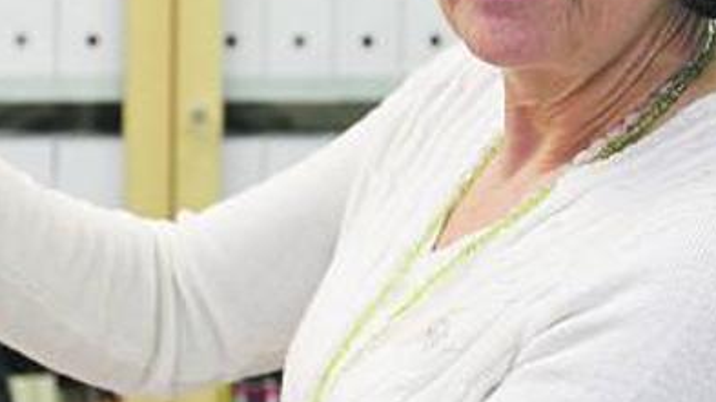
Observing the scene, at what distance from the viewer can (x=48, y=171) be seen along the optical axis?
106 inches

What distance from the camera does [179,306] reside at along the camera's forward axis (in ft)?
4.58

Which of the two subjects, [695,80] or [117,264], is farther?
[117,264]

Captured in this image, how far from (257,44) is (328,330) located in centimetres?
157

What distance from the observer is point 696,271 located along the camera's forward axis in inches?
37.0

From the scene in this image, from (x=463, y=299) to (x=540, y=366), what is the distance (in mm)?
121

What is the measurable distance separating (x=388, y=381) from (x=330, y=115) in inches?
70.7

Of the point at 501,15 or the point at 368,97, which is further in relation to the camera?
the point at 368,97

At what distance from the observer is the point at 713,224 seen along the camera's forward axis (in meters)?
0.96

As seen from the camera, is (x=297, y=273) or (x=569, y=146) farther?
(x=297, y=273)

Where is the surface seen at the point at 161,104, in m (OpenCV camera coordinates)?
(-0.31, -0.15, 2.67)

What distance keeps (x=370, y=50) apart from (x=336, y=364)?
166cm

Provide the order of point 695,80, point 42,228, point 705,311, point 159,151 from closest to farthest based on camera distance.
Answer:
point 705,311
point 695,80
point 42,228
point 159,151

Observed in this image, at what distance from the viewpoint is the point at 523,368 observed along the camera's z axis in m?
0.97

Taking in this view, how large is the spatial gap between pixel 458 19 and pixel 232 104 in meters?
1.71

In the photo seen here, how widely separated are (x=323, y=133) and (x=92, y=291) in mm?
1496

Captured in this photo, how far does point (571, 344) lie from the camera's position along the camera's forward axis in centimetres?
96

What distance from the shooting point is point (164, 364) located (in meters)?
1.40

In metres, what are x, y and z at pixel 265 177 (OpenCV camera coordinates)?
(-0.15, -0.04, 2.76)

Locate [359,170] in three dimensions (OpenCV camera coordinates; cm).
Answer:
(0, -2, 136)

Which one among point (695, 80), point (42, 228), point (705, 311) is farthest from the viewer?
point (42, 228)

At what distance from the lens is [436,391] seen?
103 cm

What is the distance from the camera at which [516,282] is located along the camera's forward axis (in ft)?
3.41
